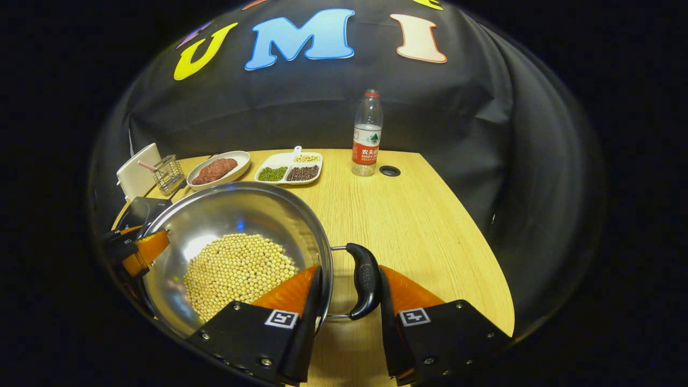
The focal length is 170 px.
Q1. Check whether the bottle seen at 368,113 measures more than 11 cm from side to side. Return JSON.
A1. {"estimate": false}

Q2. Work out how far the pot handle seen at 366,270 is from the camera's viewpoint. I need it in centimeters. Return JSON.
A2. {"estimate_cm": 12.1}

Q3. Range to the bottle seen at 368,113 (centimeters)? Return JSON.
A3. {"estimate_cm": 31.7}

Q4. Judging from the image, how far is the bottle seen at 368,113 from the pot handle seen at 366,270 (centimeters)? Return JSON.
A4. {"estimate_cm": 32.9}

